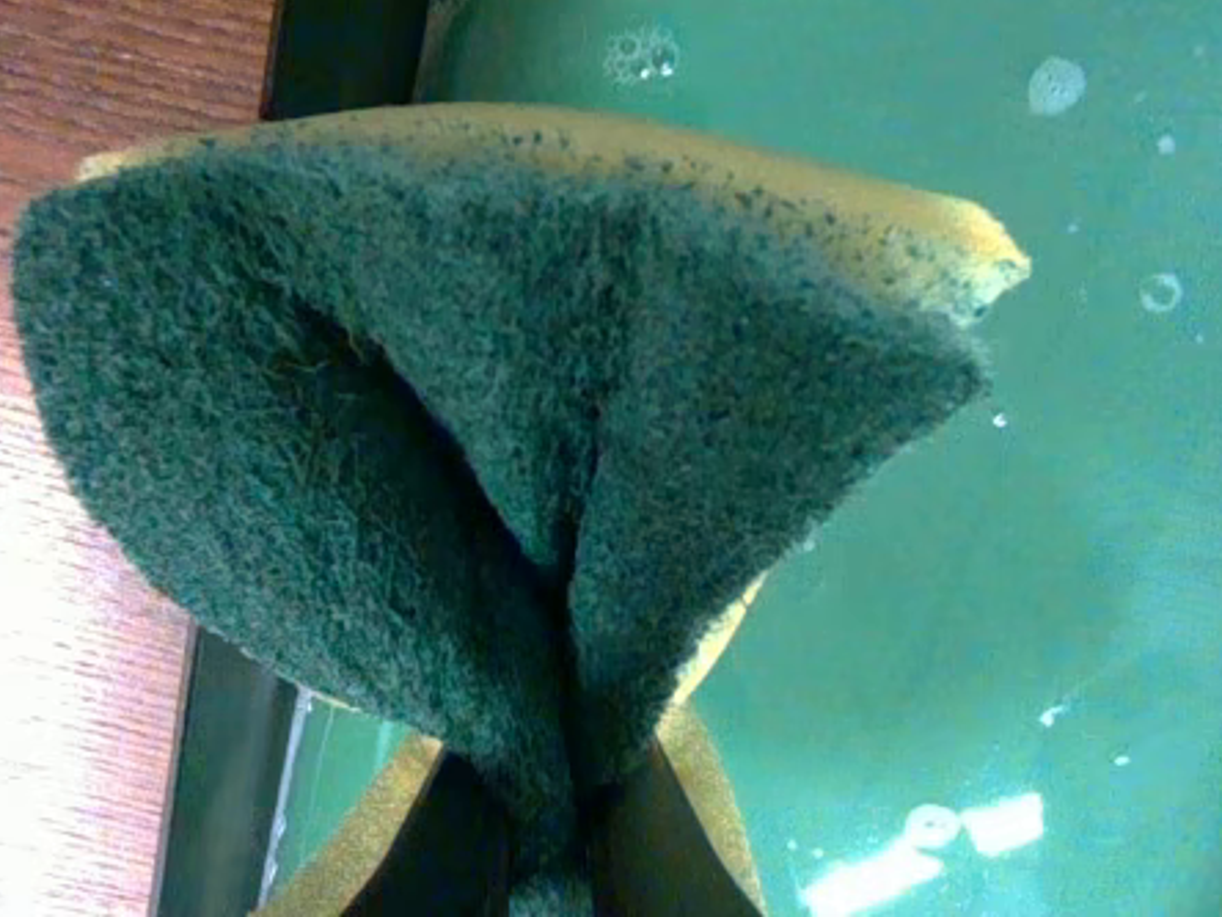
Q: Would you mind estimating how wide the green sponge at column 483, row 362 is?
a) 2 inches b) 1 inch c) 3 inches d) 6 inches
A: a) 2 inches
